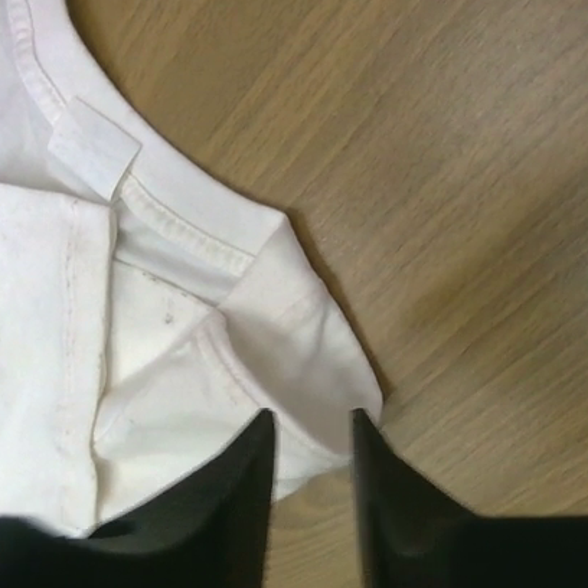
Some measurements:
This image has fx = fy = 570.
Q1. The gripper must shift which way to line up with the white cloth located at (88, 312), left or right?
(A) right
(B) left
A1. B

